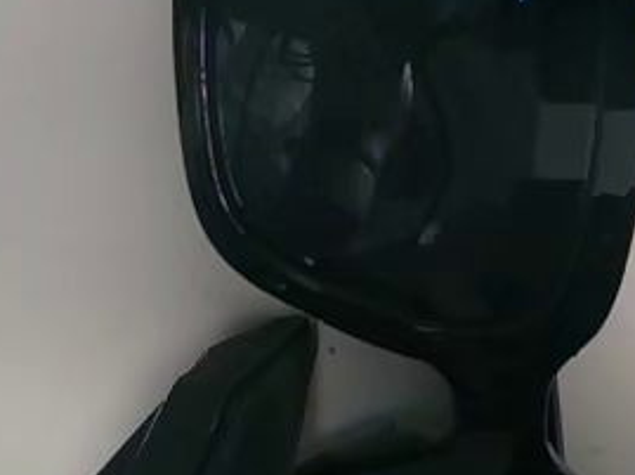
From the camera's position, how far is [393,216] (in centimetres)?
10.7

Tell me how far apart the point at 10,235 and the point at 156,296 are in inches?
0.71

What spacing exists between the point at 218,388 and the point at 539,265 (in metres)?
0.038

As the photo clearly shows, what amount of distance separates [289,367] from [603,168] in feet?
0.143

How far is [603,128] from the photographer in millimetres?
99

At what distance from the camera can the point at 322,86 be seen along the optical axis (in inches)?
4.09

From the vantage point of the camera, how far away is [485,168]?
0.338 ft

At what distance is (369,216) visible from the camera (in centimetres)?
10.7

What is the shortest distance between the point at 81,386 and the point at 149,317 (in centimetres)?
1.2

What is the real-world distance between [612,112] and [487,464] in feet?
0.154

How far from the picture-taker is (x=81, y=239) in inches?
4.54

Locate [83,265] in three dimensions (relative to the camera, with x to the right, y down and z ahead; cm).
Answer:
(-2.7, 0.3, 11.6)

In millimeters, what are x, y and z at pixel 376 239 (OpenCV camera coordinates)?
(7, 0, 108)

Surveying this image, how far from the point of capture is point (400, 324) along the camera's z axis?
0.109 m

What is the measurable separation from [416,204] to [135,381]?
44 mm

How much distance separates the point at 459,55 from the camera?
0.328ft

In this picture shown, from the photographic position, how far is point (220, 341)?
0.122m

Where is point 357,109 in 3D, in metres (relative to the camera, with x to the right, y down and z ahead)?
(0.005, -0.014, 0.104)
